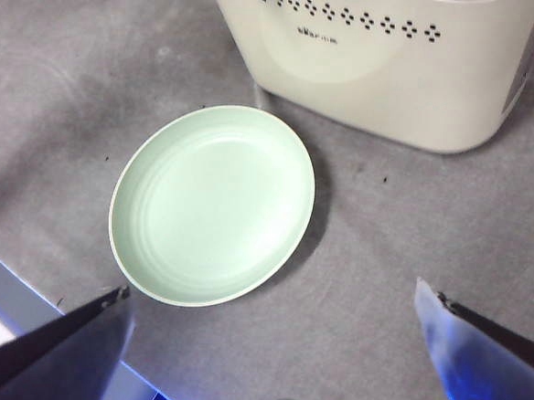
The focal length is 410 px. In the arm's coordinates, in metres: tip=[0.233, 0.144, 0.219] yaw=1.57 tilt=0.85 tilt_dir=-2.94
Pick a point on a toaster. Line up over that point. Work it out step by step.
Toaster: pixel (422, 73)
Where the gripper would land: (335, 369)
Offset right in the picture ≈ 0.076 m
Offset up in the picture ≈ 0.169 m
Picture right, in the arm's axes = (cos(yaw), sin(yaw)) = (cos(1.57), sin(1.57)) = (0.001, 1.000)
Picture up, in the arm's axes = (-sin(yaw), cos(yaw)) = (-1.000, 0.001)
Move = offset right × picture right + offset up × picture up = 0.076 × (0.001, 1.000) + 0.169 × (-1.000, 0.001) = (-0.169, 0.076) m
Goal = tip + move = (0.233, 0.144) + (-0.169, 0.076) = (0.064, 0.220) m
Length of the move = √((-0.169)² + 0.076²) = 0.185 m
Lined up to begin with (within 0.02 m)? 0.185 ≥ 0.02, so no
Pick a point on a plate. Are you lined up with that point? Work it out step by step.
Plate: pixel (213, 198)
Where the gripper would land: (335, 369)
Offset right in the picture ≈ -0.107 m
Offset up in the picture ≈ 0.155 m
Picture right, in the arm's axes = (cos(yaw), sin(yaw)) = (cos(1.57), sin(1.57)) = (0.001, 1.000)
Picture up, in the arm's axes = (-sin(yaw), cos(yaw)) = (-1.000, 0.001)
Move = offset right × picture right + offset up × picture up = -0.107 × (0.001, 1.000) + 0.155 × (-1.000, 0.001) = (-0.155, -0.107) m
Goal = tip + move = (0.233, 0.144) + (-0.155, -0.107) = (0.078, 0.037) m
Length of the move = √((-0.155)² + (-0.107)²) = 0.188 m
Lined up (within 0.02 m)? 0.188 ≥ 0.02, so no
